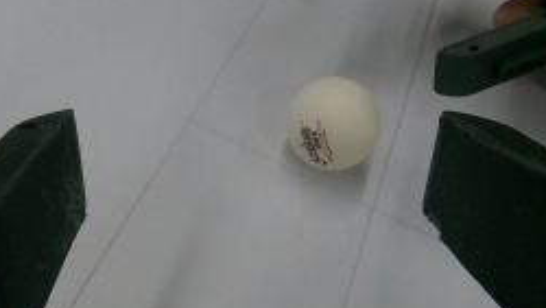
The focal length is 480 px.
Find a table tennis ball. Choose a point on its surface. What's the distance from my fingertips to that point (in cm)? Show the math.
Where the fingertips would meet: at (245, 160), depth ≈ 10.8 cm
Table tennis ball: at (335, 121), depth ≈ 18.9 cm
Forward = object depth − fingertip depth = 18.9 − 10.8 = 8.1 cm
Right of the fingertips ≈ 3.9 cm
Down from the fingertips ≈ -1.9 cm
Total distance = √(forward² + right² + down²) = √(8.1² + 3.9² + (-1.9)²) = 9.2 cm
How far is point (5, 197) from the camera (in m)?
0.07
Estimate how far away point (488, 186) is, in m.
0.09
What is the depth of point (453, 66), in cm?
17.6
